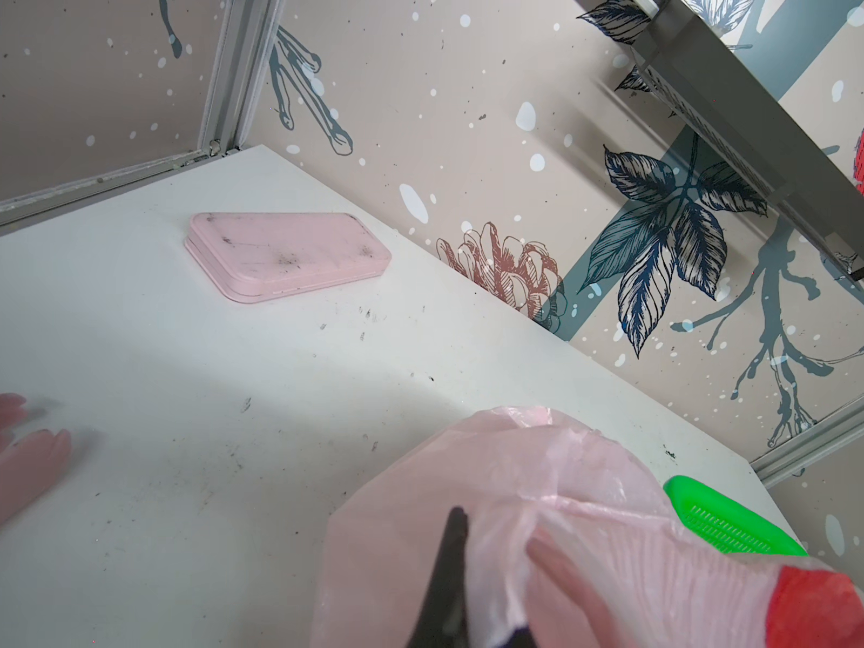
(1) i need the depth for the pink case
In mm, please. Format: JSON
Solution: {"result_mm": 333}
(2) Please, the length of the pink case (mm)? Format: JSON
Solution: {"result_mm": 199}
